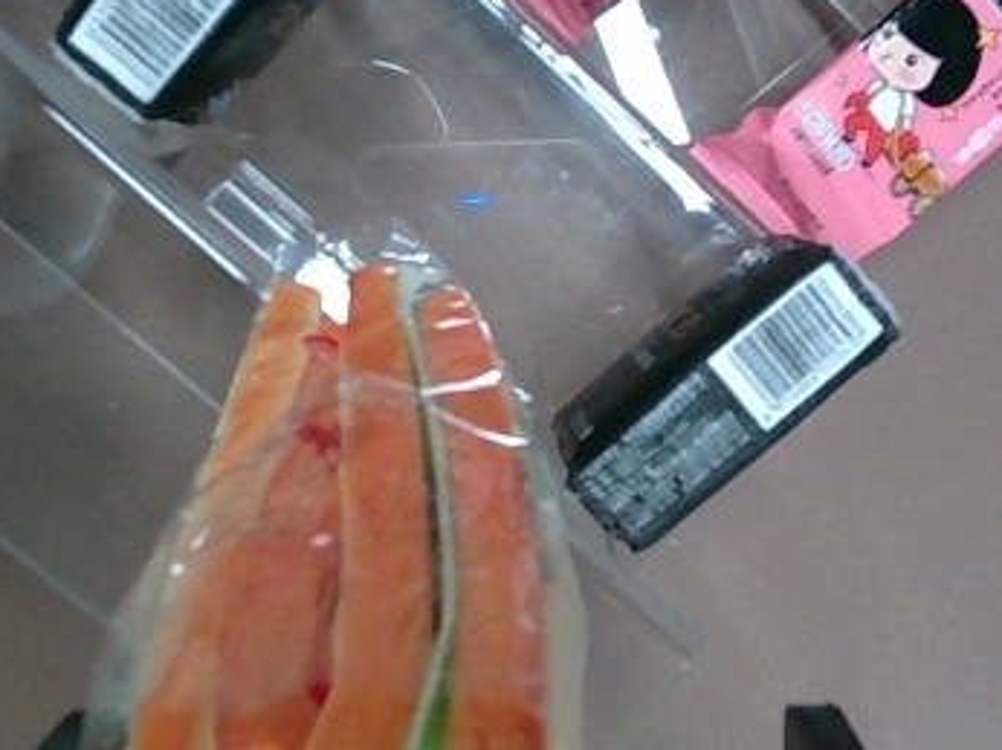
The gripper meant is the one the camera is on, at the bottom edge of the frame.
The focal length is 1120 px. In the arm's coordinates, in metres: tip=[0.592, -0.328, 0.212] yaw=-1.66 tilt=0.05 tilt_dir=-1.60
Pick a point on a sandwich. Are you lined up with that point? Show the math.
Sandwich: pixel (357, 626)
Going straight down, the gripper lands at: (466, 717)
Offset right in the image ≈ -0.012 m
Offset up in the image ≈ 0.020 m
Image right, in the arm's axes = (cos(yaw), sin(yaw)) = (cos(-1.66), sin(-1.66)) = (-0.089, -0.996)
Image up, in the arm's axes = (-sin(yaw), cos(yaw)) = (0.996, -0.089)
Move = offset right × image right + offset up × image up = -0.012 × (-0.089, -0.996) + 0.020 × (0.996, -0.089) = (0.021, 0.010) m
Goal = tip + move = (0.592, -0.328) + (0.021, 0.010) = (0.613, -0.318) m
Length of the move = √(0.021² + 0.010²) = 0.023 m
Lined up (within 0.02 m)? 0.023 ≥ 0.02, so no
